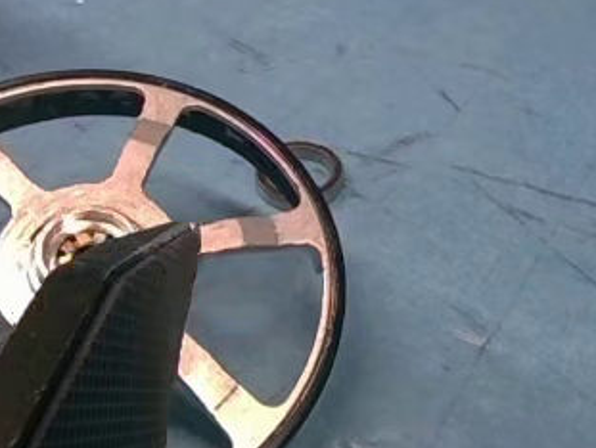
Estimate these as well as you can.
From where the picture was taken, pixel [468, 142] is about 190 mm away.
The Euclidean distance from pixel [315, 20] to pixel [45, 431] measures 184 mm.
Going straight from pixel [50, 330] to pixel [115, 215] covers 58 mm.
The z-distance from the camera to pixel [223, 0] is 236 mm.
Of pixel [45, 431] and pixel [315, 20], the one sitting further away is pixel [315, 20].
